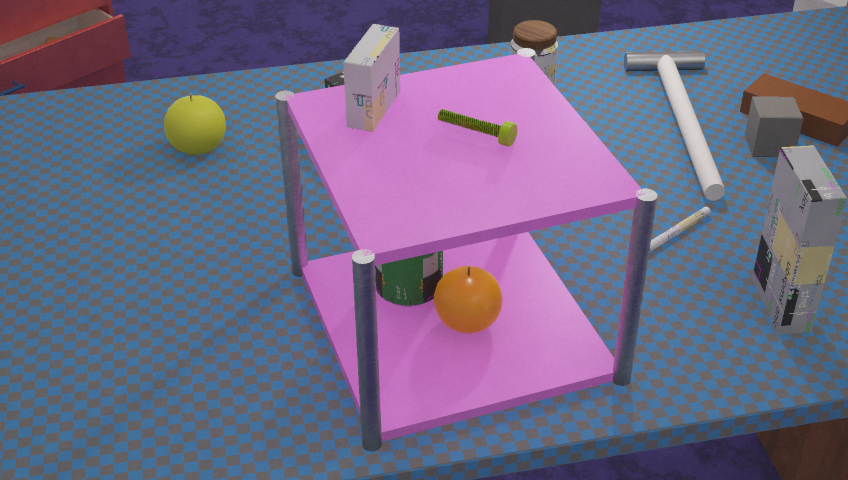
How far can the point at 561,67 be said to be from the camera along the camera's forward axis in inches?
66.47

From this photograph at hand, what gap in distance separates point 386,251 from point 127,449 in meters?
0.341

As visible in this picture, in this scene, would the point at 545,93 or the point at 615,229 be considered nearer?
the point at 545,93

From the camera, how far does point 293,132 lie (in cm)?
120.8

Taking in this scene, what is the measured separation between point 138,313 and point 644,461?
1.347 metres

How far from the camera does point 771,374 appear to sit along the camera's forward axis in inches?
47.17

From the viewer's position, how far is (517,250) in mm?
1339

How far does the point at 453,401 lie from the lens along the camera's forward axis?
1153 millimetres

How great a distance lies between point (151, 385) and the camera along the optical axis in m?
1.189

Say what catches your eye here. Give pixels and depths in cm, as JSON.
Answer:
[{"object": "block", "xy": [772, 125], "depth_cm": 147.6}, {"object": "bolt", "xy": [482, 126], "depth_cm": 111.5}]

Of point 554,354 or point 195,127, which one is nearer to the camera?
point 554,354

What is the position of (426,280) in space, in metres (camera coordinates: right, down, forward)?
(0.003, 0.043, 1.243)

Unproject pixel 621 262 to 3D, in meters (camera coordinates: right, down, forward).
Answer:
(0.224, 0.026, 1.341)

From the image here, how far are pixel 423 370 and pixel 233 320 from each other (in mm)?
223

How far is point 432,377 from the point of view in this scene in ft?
3.869

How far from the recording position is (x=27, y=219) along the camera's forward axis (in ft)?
4.624

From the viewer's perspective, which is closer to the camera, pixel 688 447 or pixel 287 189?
pixel 287 189

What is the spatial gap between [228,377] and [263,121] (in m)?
0.484
